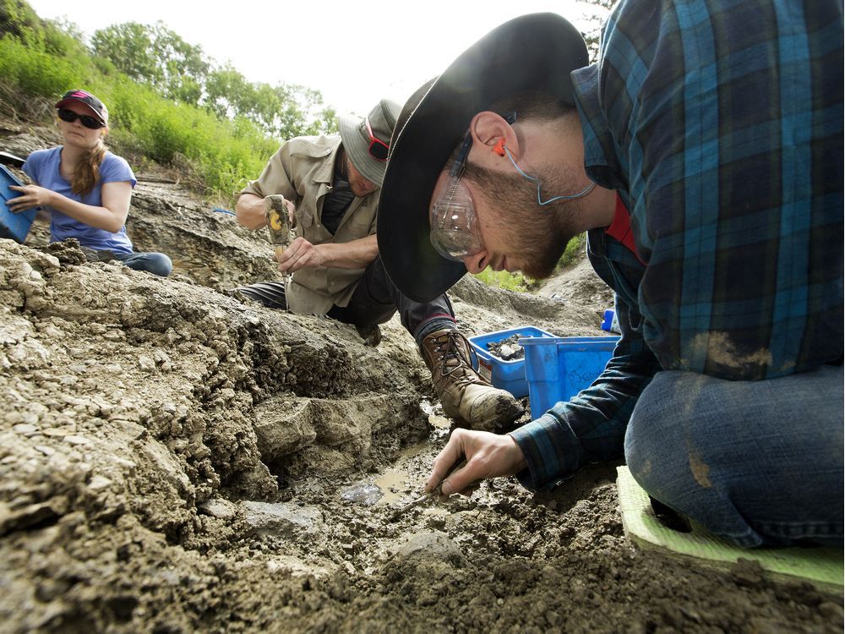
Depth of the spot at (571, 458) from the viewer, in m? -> Roughly 0.729 metres.
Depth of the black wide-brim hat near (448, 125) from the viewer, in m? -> Roughly 0.712 metres.
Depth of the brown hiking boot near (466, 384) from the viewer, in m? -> Roughly 1.142 metres.
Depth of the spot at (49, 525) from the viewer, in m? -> Roughly 0.484 metres.
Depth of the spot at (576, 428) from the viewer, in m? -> Roughly 0.732 metres.
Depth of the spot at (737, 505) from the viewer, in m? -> Roughly 0.541 metres.
